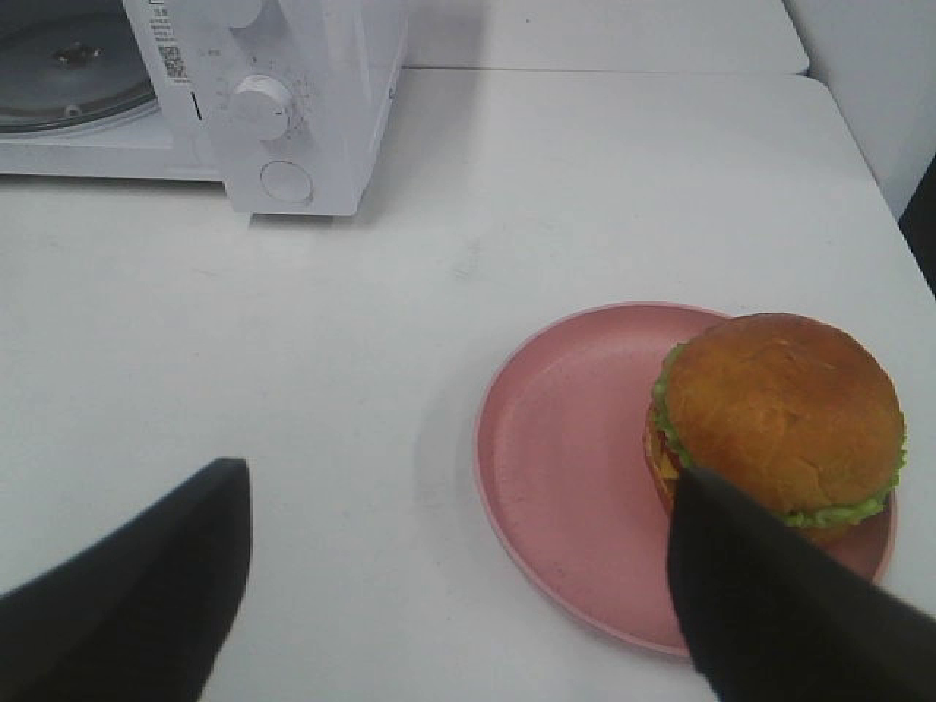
For alignment with the round button seen at (x=287, y=183), would you move the gripper left or right?
left
relative position of the microwave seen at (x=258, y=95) wrt fingertips in gripper coords
Give it in millimetres.
left 120 mm, up 43 mm and forward 368 mm
Want to know: the burger or the pink plate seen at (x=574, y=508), nearer the gripper tips?
the burger
Would a 310 mm advance of the TCP along its approach vector fall short of the round button seen at (x=287, y=183)? True or false?
true
